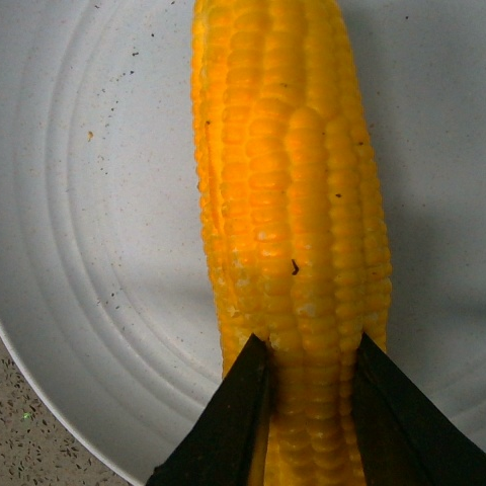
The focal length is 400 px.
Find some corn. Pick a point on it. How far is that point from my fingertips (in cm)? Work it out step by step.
Where the fingertips would meet: at (295, 338), depth ≈ 10.0 cm
Corn: at (296, 233), depth ≈ 8.2 cm
Forward = object depth - fingertip depth = 8.2 - 10.0 = -1.8 cm
Right of the fingertips ≈ -0.1 cm
Down from the fingertips ≈ -2.5 cm
Distance = √(forward² + right² + down²) = √((-1.8)² + (-0.1)² + (-2.5)²) = 3.1 cm
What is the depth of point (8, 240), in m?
0.131
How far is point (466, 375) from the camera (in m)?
0.128
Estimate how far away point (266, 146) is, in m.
0.082
